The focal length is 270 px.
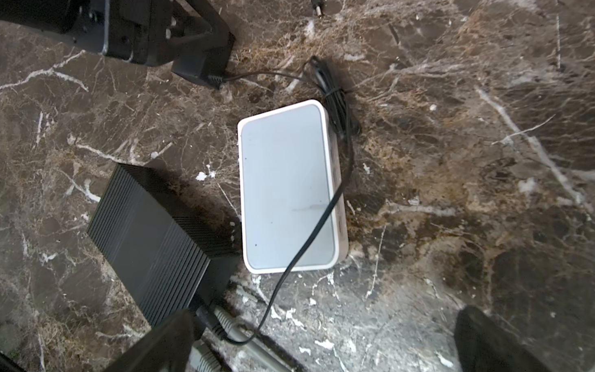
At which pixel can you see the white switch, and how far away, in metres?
(288, 187), 0.185 metres

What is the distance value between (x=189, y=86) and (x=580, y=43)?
0.964ft

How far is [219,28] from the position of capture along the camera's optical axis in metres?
0.22

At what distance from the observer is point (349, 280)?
7.22 inches

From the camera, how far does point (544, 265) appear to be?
5.38 inches

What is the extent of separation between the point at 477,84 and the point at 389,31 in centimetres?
7.0

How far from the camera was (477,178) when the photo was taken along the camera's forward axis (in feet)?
0.50

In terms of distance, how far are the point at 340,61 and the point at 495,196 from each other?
0.443 ft

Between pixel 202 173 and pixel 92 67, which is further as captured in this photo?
pixel 92 67

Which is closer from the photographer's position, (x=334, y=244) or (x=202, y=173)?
(x=334, y=244)

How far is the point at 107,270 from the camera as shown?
0.29 metres

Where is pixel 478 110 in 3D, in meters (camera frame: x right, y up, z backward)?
(0.112, 0.043, -0.156)

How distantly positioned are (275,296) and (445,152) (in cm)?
15.0

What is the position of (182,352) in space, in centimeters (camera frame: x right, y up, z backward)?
(-3.8, -5.3, -10.1)

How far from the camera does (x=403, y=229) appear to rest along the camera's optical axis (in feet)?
0.56

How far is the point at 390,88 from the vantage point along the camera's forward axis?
0.593 ft

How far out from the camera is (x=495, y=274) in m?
0.15

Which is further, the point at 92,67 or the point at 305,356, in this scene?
the point at 92,67
